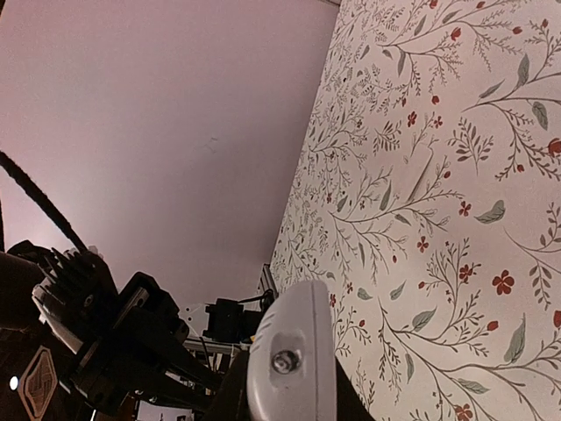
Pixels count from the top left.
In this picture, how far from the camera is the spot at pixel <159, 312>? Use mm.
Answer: 196 millimeters.
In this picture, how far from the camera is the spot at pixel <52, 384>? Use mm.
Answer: 2897 millimeters.
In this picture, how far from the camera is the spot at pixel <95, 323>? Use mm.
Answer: 133 millimeters.
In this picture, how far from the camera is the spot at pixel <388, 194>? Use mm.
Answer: 313 millimeters.
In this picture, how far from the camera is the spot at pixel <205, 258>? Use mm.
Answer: 764 millimeters.
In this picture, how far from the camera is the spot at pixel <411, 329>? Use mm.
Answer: 230 millimeters.
